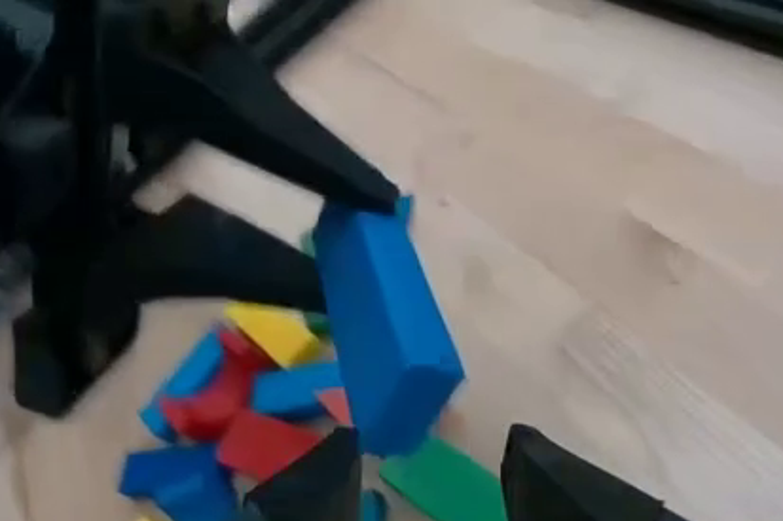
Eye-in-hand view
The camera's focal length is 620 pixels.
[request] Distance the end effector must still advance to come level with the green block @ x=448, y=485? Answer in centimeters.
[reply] 12.5 centimeters
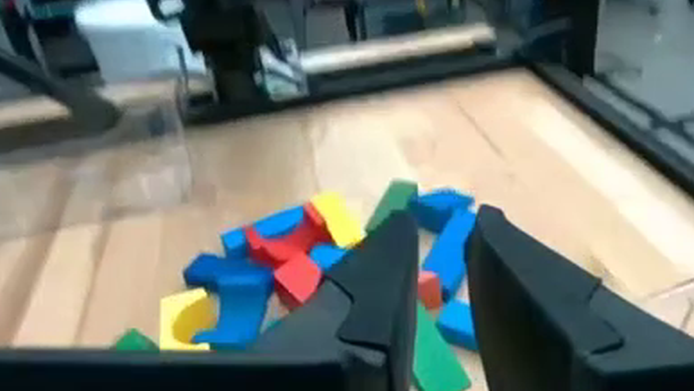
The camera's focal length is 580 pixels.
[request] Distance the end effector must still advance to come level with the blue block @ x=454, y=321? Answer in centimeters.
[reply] 21.1 centimeters
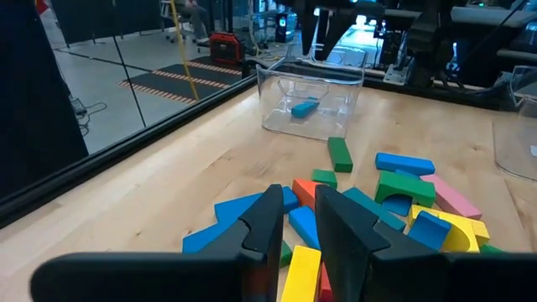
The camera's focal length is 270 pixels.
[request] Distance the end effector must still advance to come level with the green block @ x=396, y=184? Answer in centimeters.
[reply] 18.4 centimeters
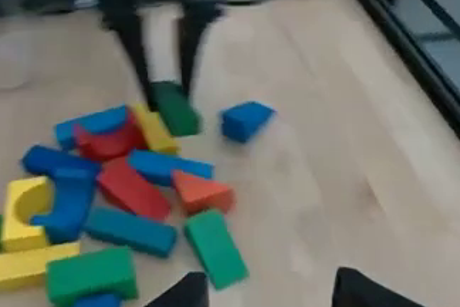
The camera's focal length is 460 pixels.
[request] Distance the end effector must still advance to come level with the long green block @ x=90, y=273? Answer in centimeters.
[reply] 19.2 centimeters
